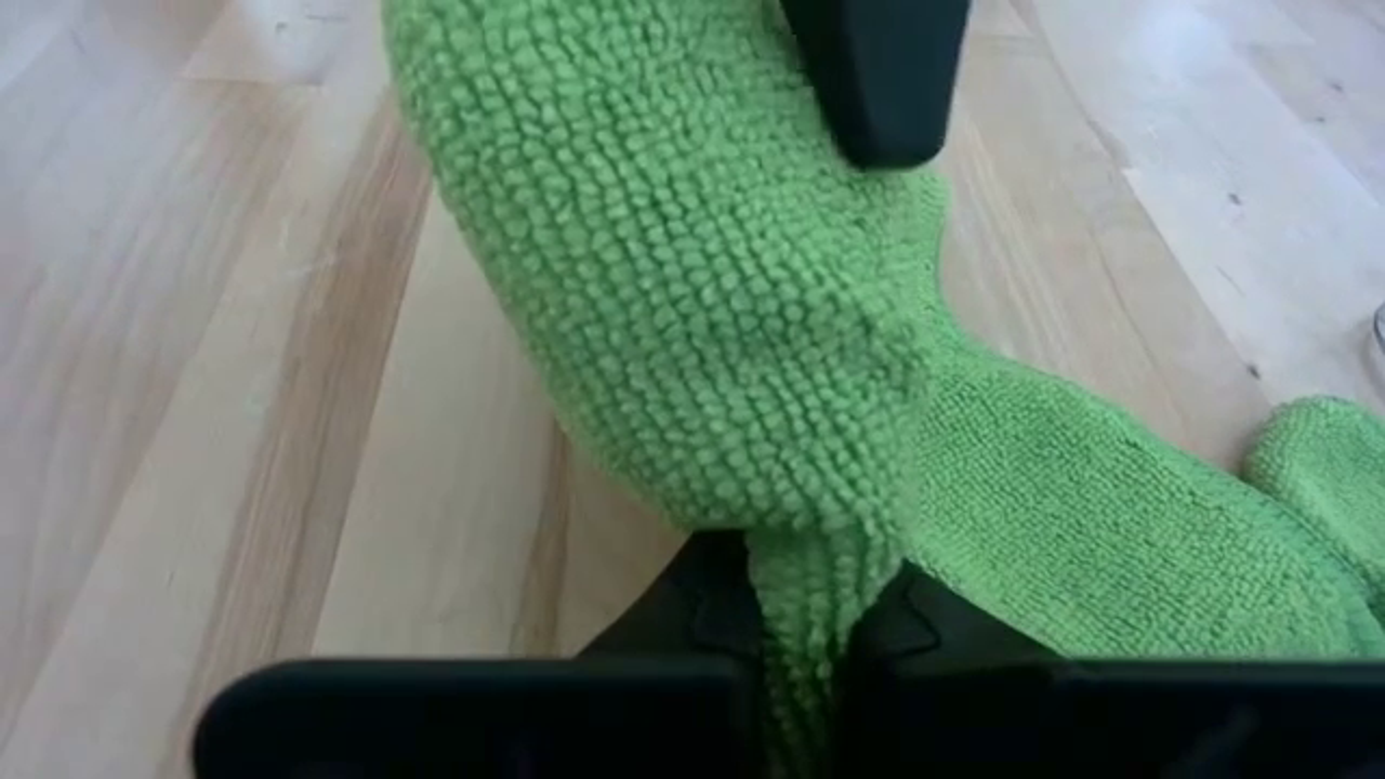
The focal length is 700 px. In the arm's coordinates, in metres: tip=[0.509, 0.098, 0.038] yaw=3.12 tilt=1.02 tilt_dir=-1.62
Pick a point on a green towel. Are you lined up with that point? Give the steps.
Green towel: at (771, 381)
Where the gripper would land if lowered vertically: (762, 514)
Gap right in the image ≈ -0.006 m
Gap up in the image ≈ -0.009 m (measured in the arm's xy plane; from this camera angle, the point appears above the landing spot)
Image right, in the arm's axes = (cos(yaw), sin(yaw)) = (cos(3.12), sin(3.12)) = (-1.000, 0.022)
Image up, in the arm's axes = (-sin(yaw), cos(yaw)) = (-0.022, -1.000)
Move = gap right × image right + gap up × image up = -0.006 × (-1.000, 0.022) + (-0.009) × (-0.022, -1.000) = (0.006, 0.009) m
Goal = tip + move = (0.509, 0.098) + (0.006, 0.009) = (0.515, 0.107) m
Length of the move = √(0.006² + 0.009²) = 0.011 m
Lined up (within 0.02 m)? 0.011 < 0.02, so yes
